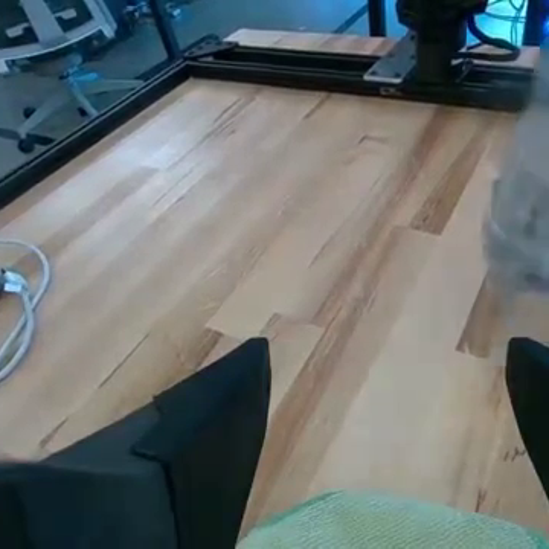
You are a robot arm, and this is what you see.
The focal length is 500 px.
Getting the TCP in line with the microfiber cloth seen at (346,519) takes 1 centimetre to the left and 15 centimetres down.
In camera coordinates, the microfiber cloth has a depth of 25 centimetres.
